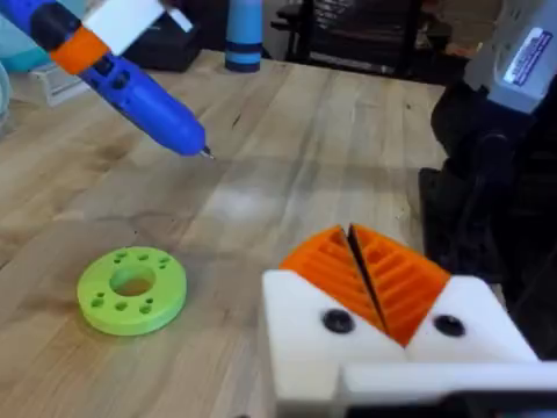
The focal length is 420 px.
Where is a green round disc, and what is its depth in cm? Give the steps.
Location: (132, 280)
Opposite edges: (78, 291), (186, 291)
Size in the image = 186 - 78 = 108 px
Actual size ≈ 8.7 cm
Distance from the camera = focal length · actual size / size in the image = 420 · 8.7 / 108 = 33.8 cm
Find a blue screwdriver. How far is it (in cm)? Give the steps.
Location: (43, 17)
Opposite edges: (96, 90), (122, 58)
Size in the image = √((122 - 96)² + (90 - 58)²) = 41 px
Actual size ≈ 3.1 cm
Distance from the camera = focal length · actual size / size in the image = 420 · 3.1 / 41 = 31.8 cm
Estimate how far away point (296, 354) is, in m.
0.10
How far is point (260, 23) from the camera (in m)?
0.83
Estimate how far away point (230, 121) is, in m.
0.67
